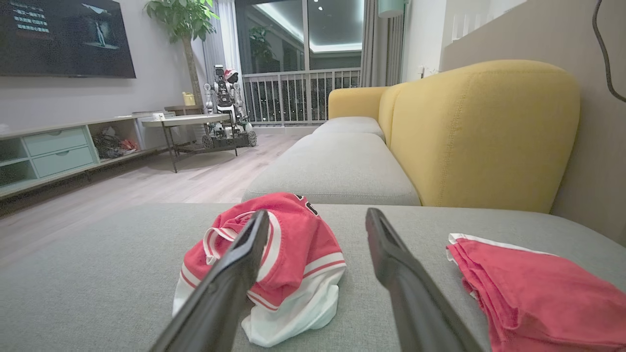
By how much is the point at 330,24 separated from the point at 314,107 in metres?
1.243

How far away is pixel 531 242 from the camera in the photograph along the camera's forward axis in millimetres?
376

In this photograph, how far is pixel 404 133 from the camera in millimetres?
1119

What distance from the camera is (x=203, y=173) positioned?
218.5 cm

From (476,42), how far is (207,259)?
1.518 m

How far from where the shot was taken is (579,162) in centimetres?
54.2

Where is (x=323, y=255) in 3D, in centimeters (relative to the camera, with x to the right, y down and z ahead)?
(1.1, 7.3, 29.4)

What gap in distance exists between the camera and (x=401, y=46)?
10.986ft

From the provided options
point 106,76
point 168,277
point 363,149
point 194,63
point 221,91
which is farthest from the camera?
point 194,63

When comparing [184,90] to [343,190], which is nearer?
[343,190]

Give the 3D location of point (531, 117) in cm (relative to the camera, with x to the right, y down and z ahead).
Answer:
(49.9, -18.0, 53.4)

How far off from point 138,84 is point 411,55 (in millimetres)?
3170

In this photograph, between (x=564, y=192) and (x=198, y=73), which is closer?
(x=564, y=192)

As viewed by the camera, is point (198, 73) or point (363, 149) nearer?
point (363, 149)

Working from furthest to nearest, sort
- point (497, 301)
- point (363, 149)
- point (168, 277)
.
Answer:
1. point (363, 149)
2. point (168, 277)
3. point (497, 301)

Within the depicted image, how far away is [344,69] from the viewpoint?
378.8 cm

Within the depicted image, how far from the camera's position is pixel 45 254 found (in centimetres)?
40.2

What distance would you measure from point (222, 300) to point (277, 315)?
0.749 ft

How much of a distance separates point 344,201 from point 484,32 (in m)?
1.082

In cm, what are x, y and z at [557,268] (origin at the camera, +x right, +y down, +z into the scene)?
(27.4, 8.2, 25.9)

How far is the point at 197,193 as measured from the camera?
5.631 ft

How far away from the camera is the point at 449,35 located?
159.6cm

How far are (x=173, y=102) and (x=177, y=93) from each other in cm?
17.2
